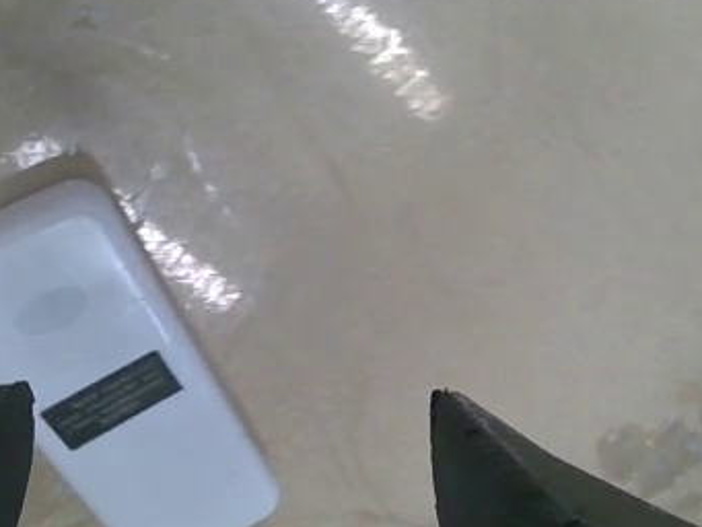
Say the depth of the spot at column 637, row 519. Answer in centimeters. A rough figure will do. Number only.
9
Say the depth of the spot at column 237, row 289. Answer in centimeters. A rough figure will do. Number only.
24
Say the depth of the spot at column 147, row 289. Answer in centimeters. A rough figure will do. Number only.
21
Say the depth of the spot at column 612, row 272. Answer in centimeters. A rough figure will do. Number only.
29
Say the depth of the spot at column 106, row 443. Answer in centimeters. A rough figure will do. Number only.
23
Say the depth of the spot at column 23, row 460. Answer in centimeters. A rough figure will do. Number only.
14
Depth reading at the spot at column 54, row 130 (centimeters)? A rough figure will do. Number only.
20
